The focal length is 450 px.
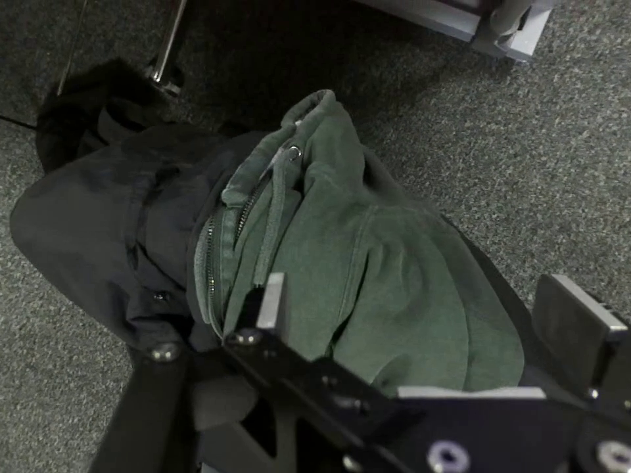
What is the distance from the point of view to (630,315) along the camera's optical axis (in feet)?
3.38

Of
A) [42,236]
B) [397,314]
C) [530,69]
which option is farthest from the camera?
[530,69]

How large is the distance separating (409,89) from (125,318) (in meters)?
0.88

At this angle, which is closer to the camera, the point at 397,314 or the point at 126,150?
the point at 397,314

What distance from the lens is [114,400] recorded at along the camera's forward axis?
1204 millimetres

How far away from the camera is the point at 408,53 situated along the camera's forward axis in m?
1.05

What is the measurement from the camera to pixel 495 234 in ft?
3.46

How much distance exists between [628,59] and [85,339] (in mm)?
1486

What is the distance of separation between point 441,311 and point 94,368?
1.15 meters

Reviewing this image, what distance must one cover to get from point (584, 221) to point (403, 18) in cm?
63.2

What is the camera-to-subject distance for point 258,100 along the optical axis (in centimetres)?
110.2

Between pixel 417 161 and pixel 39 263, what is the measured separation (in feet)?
2.83

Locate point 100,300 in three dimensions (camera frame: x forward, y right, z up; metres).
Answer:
(0.360, -0.170, -0.051)

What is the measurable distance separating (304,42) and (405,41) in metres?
0.24

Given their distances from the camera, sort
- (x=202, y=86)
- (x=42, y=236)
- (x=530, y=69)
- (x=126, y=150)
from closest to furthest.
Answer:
(x=42, y=236) < (x=126, y=150) < (x=530, y=69) < (x=202, y=86)

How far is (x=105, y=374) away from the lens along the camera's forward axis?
3.943ft

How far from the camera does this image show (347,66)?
1070 mm

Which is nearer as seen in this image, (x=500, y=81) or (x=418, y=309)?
(x=418, y=309)

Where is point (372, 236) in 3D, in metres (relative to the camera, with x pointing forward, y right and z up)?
(0.335, 0.043, 0.000)

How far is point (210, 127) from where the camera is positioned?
1.12 metres

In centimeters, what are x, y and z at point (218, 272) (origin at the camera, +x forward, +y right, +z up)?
(32.6, -7.0, -2.6)

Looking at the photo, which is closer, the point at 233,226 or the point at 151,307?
the point at 233,226

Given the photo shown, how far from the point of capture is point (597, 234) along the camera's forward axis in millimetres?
1027
